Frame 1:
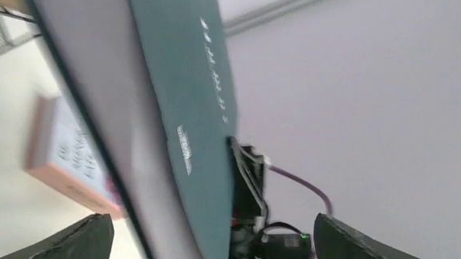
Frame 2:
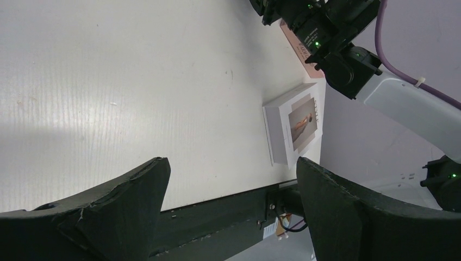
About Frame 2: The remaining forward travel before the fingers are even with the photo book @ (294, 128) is 11.3 inches.
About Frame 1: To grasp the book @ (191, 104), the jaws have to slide left.
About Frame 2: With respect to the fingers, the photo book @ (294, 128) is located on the right.
